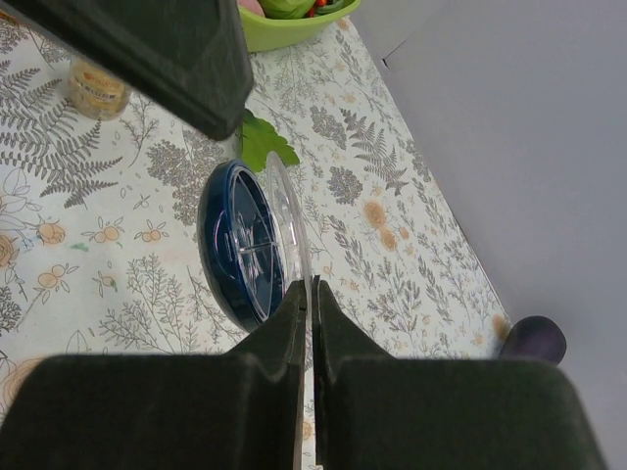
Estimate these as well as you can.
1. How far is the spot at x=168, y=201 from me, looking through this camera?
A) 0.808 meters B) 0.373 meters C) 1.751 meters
B) 0.373 meters
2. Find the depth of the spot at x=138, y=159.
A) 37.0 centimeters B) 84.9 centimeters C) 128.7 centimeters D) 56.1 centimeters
A) 37.0 centimeters
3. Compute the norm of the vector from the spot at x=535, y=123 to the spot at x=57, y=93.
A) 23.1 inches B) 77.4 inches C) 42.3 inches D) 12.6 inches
A) 23.1 inches
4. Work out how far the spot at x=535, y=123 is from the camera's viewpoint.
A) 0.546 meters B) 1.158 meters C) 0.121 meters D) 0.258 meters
A) 0.546 meters
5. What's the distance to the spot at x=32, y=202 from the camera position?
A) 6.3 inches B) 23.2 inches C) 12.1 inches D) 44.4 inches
C) 12.1 inches
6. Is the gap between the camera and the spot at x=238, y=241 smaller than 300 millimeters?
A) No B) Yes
B) Yes
